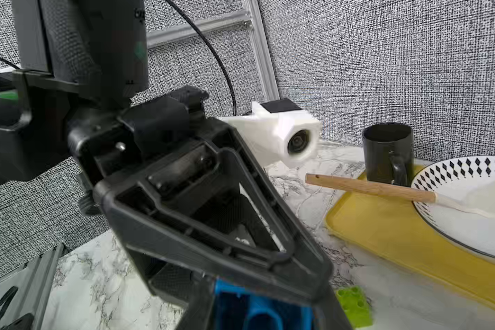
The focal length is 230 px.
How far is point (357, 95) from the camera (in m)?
0.627
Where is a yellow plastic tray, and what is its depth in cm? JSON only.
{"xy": [457, 267], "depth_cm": 28.4}
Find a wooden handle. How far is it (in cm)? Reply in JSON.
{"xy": [369, 187], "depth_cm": 32.7}
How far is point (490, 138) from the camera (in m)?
0.421
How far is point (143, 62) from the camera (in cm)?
15.4
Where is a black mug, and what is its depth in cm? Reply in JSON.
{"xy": [392, 148], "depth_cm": 39.3}
